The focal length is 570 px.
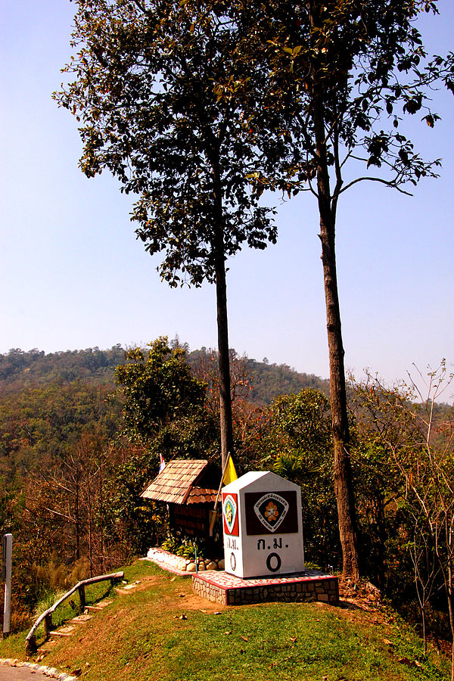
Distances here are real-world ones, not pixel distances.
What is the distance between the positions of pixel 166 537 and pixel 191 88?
43.3 ft

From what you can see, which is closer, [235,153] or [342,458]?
[342,458]

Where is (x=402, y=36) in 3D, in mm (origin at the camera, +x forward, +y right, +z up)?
(11797, 3642, 6290)

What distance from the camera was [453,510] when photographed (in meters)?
9.05

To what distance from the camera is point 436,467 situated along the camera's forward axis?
30.8 ft

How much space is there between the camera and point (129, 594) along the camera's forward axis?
13141 millimetres

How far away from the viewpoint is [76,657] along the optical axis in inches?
387

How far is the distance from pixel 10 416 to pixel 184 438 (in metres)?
38.1

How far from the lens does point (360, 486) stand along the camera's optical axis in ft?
47.1

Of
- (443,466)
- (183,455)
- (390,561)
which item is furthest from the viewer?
(183,455)

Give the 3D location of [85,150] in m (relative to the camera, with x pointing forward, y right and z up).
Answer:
(15.94, -3.95, 5.32)

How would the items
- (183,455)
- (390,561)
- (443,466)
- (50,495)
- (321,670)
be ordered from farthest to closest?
(50,495) > (183,455) > (390,561) > (443,466) > (321,670)

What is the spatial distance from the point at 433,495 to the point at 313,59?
9.05m

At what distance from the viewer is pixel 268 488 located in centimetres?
1103

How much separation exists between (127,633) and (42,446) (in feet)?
129

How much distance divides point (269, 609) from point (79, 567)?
1259cm

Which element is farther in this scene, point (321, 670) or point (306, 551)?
point (306, 551)

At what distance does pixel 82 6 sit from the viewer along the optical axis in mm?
15594

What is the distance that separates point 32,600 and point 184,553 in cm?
619

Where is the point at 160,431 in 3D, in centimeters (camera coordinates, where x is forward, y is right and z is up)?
(2122, -249, -340)

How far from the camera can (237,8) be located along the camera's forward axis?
1354 cm

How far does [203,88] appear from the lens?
1533 centimetres

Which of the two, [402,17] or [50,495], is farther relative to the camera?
[50,495]
